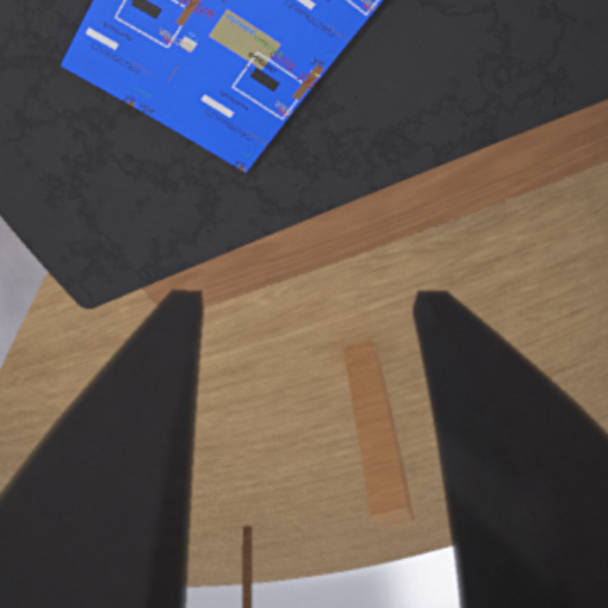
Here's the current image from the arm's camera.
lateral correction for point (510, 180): Right
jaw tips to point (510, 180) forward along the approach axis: 0.272 m
